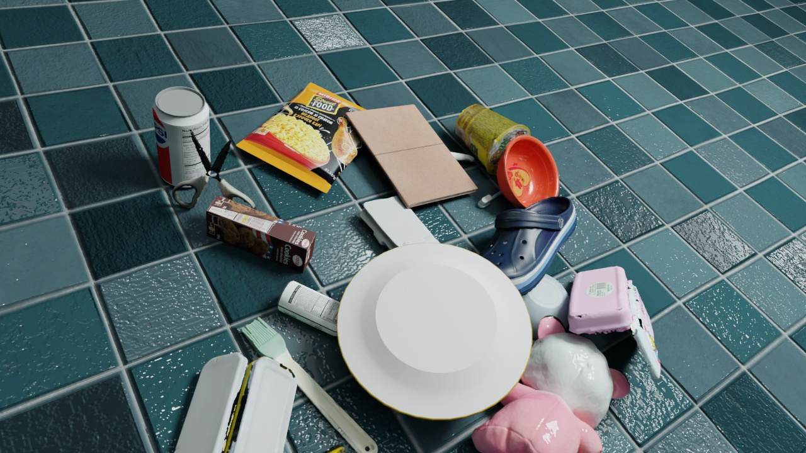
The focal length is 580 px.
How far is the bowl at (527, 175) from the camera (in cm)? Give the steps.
Edge pixels: (526, 135), (526, 207)
Physical span ~ 12.0 cm
Apparent span = 207 - 135 = 72 px
Depth = focal length * physical span / apparent span = 580 * 12.0 / 72 = 96.7 cm
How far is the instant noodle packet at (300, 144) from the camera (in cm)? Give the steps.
Edge pixels: (237, 146), (364, 108)
Physical span ~ 21.7 cm
Apparent span = sqrt((364 - 237)**2 + (146 - 108)**2) = 133 px
Depth = focal length * physical span / apparent span = 580 * 21.7 / 133 = 94.6 cm
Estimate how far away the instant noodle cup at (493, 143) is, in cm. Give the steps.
Edge pixels: (460, 112), (504, 151)
Physical span ~ 10.2 cm
Apparent span = sqrt((504 - 460)**2 + (151 - 112)**2) = 59 px
Depth = focal length * physical span / apparent span = 580 * 10.2 / 59 = 100.3 cm
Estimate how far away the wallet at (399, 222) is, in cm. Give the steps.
Edge pixels: (364, 203), (438, 242)
Physical span ~ 12.4 cm
Apparent span = sqrt((438 - 364)**2 + (242 - 203)**2) = 84 px
Depth = focal length * physical span / apparent span = 580 * 12.4 / 84 = 85.6 cm
